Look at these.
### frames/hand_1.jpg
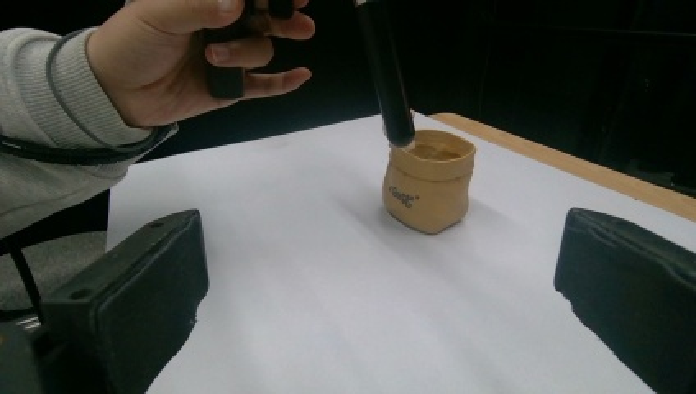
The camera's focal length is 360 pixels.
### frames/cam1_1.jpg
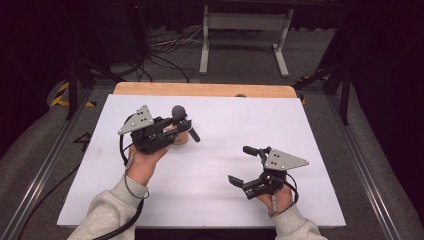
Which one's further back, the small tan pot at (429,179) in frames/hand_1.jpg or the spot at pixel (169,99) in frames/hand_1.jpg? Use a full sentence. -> Of the two, the small tan pot at (429,179) in frames/hand_1.jpg and the spot at pixel (169,99) in frames/hand_1.jpg, the farther is the small tan pot at (429,179) in frames/hand_1.jpg.
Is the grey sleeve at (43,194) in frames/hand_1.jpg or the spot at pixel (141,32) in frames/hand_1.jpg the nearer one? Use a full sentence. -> Of the spot at pixel (141,32) in frames/hand_1.jpg and the grey sleeve at (43,194) in frames/hand_1.jpg, the one nearer the lens is the spot at pixel (141,32) in frames/hand_1.jpg.
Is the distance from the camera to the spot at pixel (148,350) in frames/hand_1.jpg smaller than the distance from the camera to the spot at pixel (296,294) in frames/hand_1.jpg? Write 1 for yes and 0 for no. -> 1
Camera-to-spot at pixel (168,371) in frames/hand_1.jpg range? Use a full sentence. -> Seen from the camera, the spot at pixel (168,371) in frames/hand_1.jpg lies at a depth of 21.8cm.
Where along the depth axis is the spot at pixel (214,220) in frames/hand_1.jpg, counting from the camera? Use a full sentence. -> Measured from the camera, the spot at pixel (214,220) in frames/hand_1.jpg is 36.2cm away.
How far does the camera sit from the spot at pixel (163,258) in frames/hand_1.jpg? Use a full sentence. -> Relative to the camera, the spot at pixel (163,258) in frames/hand_1.jpg sits at a depth of 7.0cm.
